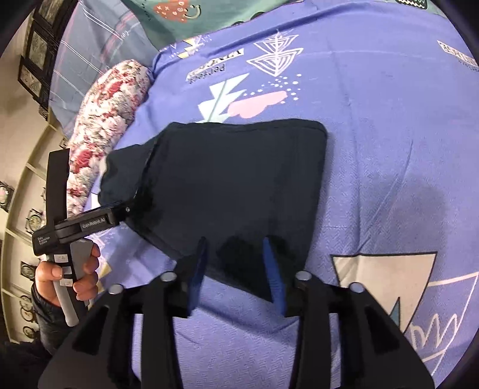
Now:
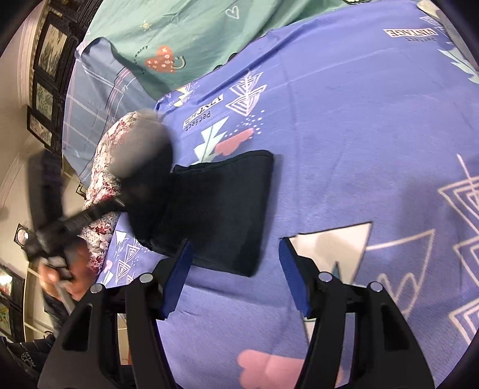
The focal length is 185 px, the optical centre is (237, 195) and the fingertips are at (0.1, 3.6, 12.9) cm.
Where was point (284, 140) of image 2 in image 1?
[334, 116]
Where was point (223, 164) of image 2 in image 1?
[247, 129]
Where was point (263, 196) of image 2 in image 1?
[316, 187]
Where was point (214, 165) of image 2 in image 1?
[229, 127]
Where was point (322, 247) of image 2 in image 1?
[383, 276]
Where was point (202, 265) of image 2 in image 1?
[214, 276]
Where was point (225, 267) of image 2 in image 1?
[246, 284]
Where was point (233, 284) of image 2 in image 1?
[254, 311]
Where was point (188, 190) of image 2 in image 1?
[194, 159]
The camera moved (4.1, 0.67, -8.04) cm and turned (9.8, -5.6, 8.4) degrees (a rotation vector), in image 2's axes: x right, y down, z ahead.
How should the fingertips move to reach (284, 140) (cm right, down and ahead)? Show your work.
In image 1: (334, 116)
Lens distortion: too large to triangulate
Estimated depth ≈ 24.7 cm
Right of the camera ≈ 6.6 cm
Down from the camera ≈ -7.8 cm
Offset = (right, down, depth) − fingertips = (6.6, -7.8, 24.7) − (0.1, 3.6, 12.9) = (6.5, -11.4, 11.8) cm
Between the fingers? no
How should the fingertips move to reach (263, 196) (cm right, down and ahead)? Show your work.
In image 1: (316, 187)
Lens distortion: small
With the camera's turn undone = (316, 187) rotated by (-9.8, 5.6, -8.4) degrees = (339, 206)
Disparity in x = 339 − 263 = 76 px
Pixels from centre = 339 − 237 = 102 px
Depth = (focal length × move right − pixels from centre × move ahead) / disparity = (185 × 4.1 − 102 × (-8.04)) / 76 = (758.5 − (-820.08)) / 76 = 1578.58 / 76 = 20.8 cm
Right of the camera = (x − centre x) × depth / focal length = (263 − 237) × 20.8 / 185 = 2.9 cm
Down from the camera = (y − centre y) × depth / focal length = (196 − 195) × 20.8 / 185 = 0.1 cm
Offset = (right, down, depth) − fingertips = (2.9, 0.1, 20.8) − (0.1, 3.6, 12.9) = (2.8, -3.5, 7.9) cm
Between the fingers? no
